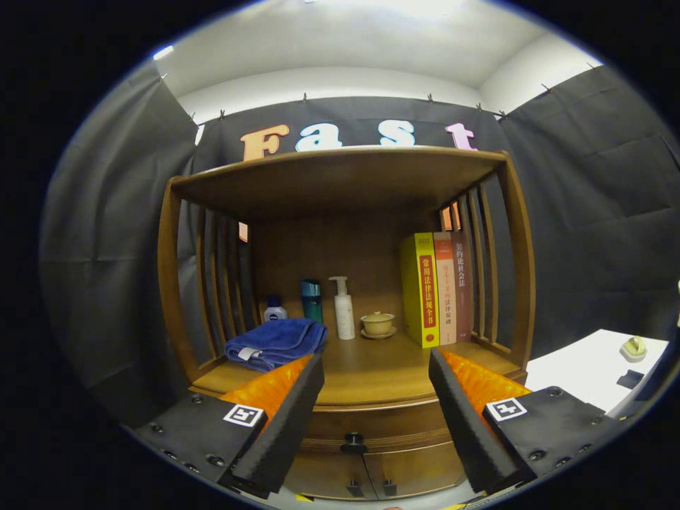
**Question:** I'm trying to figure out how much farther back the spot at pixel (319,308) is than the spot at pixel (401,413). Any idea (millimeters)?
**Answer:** 348 millimeters

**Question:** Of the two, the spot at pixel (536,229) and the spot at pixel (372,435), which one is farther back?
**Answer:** the spot at pixel (536,229)

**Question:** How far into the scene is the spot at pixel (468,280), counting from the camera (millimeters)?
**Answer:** 441 millimeters

